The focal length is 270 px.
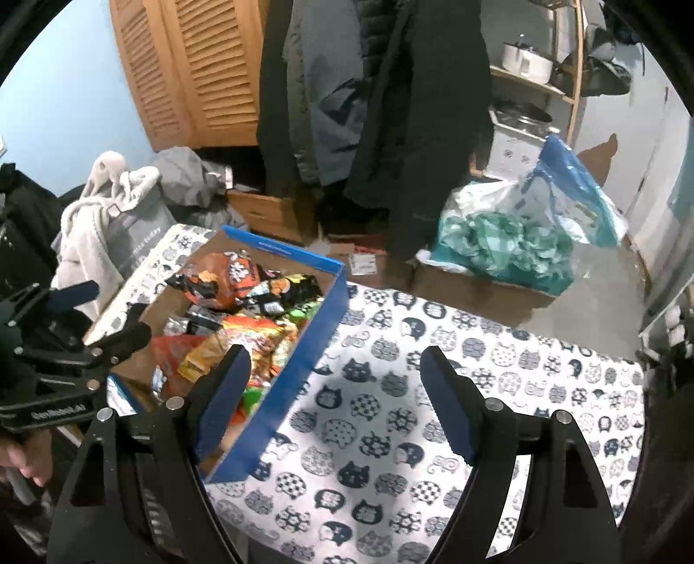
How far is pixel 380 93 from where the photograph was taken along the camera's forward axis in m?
0.45

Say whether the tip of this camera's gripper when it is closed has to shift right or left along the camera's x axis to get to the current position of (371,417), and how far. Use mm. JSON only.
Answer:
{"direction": "right", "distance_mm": 44}

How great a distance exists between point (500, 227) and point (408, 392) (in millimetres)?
360

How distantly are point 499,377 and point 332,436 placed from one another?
253mm

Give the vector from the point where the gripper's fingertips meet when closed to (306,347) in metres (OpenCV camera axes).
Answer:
(-0.036, 0.041, 0.173)

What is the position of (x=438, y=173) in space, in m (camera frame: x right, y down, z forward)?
(0.181, -0.189, 0.421)

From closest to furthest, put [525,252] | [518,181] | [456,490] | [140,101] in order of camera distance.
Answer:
[456,490], [525,252], [518,181], [140,101]

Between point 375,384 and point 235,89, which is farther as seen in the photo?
point 235,89

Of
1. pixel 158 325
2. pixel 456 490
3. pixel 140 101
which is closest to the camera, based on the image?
pixel 456 490

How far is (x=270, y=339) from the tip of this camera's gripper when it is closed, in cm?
17.4

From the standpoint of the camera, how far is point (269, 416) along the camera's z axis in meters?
0.27

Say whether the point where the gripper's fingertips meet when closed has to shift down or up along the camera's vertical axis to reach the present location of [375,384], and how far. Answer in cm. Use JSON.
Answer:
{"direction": "down", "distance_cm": 9.9}

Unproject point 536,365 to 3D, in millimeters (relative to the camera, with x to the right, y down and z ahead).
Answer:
(311, 130, 313)

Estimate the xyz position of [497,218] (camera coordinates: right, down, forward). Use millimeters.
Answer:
(317, -122, 446)

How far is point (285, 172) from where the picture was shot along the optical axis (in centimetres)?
64.4

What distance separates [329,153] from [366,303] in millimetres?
375

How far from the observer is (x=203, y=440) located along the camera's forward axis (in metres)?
0.07

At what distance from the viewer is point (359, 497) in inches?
9.66

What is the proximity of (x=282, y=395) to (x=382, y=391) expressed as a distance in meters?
0.13

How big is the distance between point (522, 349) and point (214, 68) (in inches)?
38.73

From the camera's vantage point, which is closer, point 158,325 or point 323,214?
point 158,325

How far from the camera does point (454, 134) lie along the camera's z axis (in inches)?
14.88

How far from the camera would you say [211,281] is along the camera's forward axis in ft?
1.00

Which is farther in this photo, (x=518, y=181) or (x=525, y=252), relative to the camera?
(x=518, y=181)

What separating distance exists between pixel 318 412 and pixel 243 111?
780 mm

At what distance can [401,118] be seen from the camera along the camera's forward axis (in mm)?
503

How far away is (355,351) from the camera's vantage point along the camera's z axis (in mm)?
359
